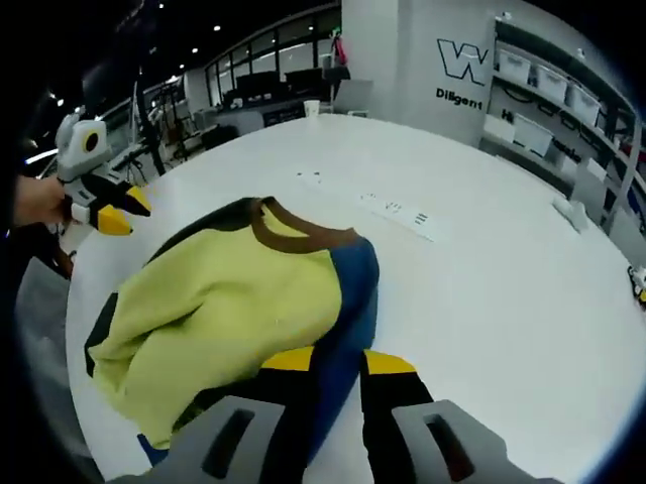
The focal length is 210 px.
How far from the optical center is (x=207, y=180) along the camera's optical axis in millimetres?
393

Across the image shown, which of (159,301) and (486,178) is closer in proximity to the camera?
(159,301)

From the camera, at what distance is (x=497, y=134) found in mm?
1130

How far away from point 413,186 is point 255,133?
0.628 meters

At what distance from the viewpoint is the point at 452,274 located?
20.6 centimetres

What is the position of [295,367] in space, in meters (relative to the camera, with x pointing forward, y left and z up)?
(0.082, 0.017, -0.050)

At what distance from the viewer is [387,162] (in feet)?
1.347

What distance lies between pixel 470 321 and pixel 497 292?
58mm

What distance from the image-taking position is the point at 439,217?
277mm

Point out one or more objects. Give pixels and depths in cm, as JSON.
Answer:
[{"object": "garment", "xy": [223, 303], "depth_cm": 17.9}]

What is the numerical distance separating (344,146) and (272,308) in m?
0.447

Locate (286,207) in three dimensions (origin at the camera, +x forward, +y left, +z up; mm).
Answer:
(297, 69, 65)

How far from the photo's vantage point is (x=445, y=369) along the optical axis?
0.139 metres

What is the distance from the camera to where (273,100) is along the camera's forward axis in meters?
1.884

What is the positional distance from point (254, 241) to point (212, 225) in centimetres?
6.9

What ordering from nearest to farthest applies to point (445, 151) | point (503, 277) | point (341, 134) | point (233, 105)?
point (503, 277) < point (445, 151) < point (341, 134) < point (233, 105)

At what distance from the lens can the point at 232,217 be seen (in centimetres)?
25.9

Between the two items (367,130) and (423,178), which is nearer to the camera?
(423,178)
